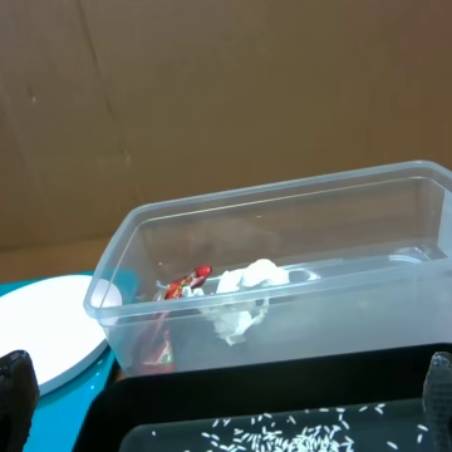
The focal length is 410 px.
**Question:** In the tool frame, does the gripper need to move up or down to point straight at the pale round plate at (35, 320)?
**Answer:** down

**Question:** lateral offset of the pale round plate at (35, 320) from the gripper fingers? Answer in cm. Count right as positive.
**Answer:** -21.6

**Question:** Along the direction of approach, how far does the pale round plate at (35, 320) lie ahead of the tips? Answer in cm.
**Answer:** 29.2

